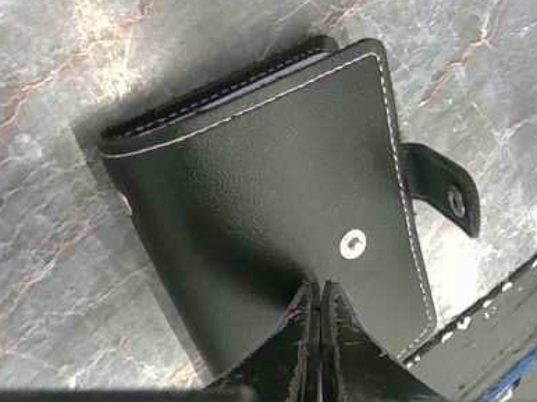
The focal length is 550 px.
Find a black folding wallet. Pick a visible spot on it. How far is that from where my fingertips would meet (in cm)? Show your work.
Where the fingertips would meet: at (320, 300), depth ~ 14.9 cm
Black folding wallet: at (271, 181), depth ~ 13.9 cm
Forward = object depth - fingertip depth = 13.9 - 14.9 = -1.0 cm
Right of the fingertips ~ -1.2 cm
Down from the fingertips ~ -3.2 cm
Total distance = sqrt(forward**2 + right**2 + down**2) = sqrt((-1.0)**2 + (-1.2)**2 + (-3.2)**2) = 3.6 cm
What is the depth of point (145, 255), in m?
0.15
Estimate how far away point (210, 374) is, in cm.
15.7
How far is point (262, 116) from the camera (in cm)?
13.2
